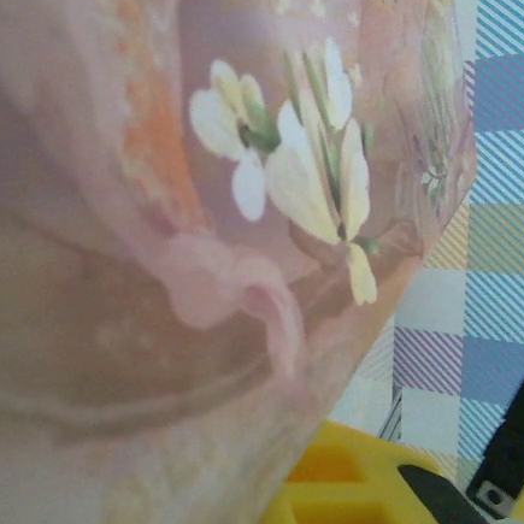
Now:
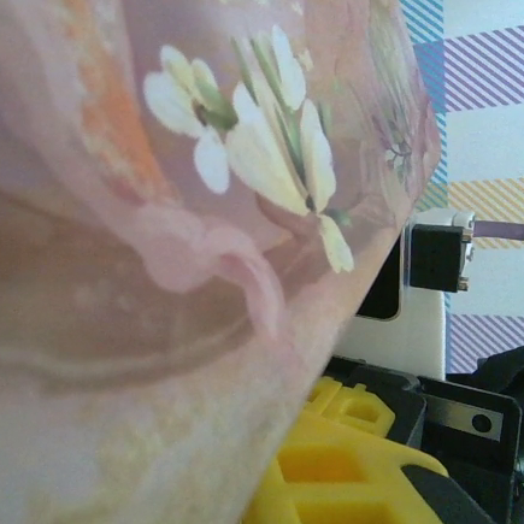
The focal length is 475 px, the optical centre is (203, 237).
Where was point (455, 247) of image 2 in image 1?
moved
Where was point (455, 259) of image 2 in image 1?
moved
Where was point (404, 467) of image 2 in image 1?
on the gripper
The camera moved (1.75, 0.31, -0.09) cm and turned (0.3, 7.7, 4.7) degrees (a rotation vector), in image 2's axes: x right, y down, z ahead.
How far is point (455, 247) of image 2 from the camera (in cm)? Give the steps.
In image 1: it moved, so can't triangulate
Depth by eye ≈ 16.0 cm
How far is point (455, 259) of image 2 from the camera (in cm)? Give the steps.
In image 1: it moved, so can't triangulate
Depth by eye ≈ 16.0 cm
